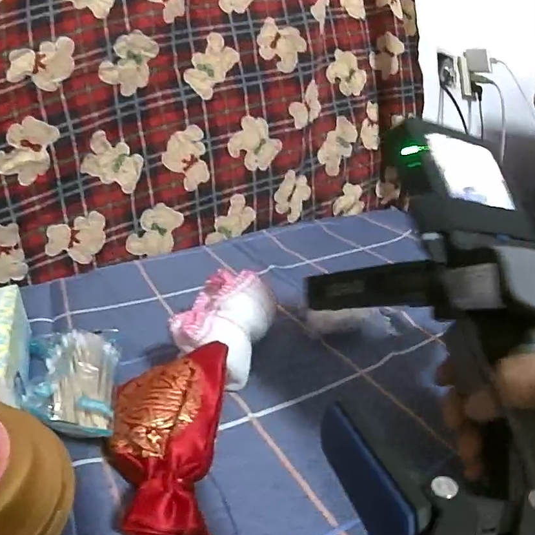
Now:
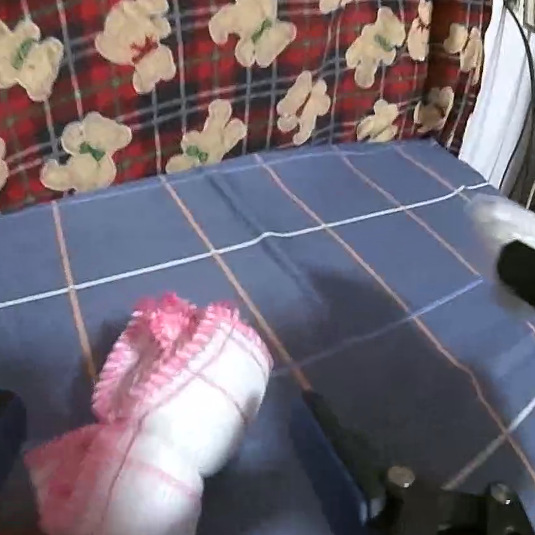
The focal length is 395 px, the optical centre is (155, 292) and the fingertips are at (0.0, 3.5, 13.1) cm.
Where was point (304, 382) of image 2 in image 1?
[299, 322]
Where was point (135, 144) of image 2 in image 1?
[186, 225]
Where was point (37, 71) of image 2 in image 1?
[127, 174]
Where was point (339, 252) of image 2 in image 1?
[319, 272]
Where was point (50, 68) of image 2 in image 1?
[135, 172]
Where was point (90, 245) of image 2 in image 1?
[164, 279]
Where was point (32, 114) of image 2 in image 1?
[123, 202]
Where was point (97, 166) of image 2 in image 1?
[162, 239]
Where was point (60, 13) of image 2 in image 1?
[141, 138]
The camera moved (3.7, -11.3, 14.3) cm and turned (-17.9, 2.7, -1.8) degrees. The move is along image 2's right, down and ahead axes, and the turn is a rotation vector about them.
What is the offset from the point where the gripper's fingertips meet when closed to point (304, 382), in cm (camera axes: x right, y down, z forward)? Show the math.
Same point in image 1: (299, 322)
Lens distortion: large, but it has little effect on this depth
With the camera's turn undone = (299, 322) rotated by (17.9, -2.7, 1.8) degrees = (282, 202)
Shift in y = 202 - 382 = -180 px
Pixels from centre = 202 - 292 = -90 px
Depth = (focal length * move down - pixels from centre * move ahead) / shift = (395 * (-11.3) - (-90) * 14.3) / (-180) = (-4463.5 - (-1287)) / (-180) = -3176.5 / (-180) = 17.6 cm
Right of the camera ~ 7.1 cm
Down from the camera ~ 4.3 cm
From the fingertips = (right, down, depth) - fingertips = (7.1, 4.3, 17.6) - (0.0, 3.5, 13.1) = (7.1, 0.8, 4.5) cm
Between the fingers? no
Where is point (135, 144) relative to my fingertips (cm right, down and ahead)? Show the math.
Same point in image 1: (186, 225)
Lens distortion: too large to triangulate
Depth ~ 30.5 cm
Right of the camera ~ -1.6 cm
Down from the camera ~ -12.0 cm
From the fingertips = (right, down, depth) - fingertips = (-1.6, -12.0, 30.5) - (0.0, 3.5, 13.1) = (-1.6, -15.5, 17.4) cm
Between the fingers? no
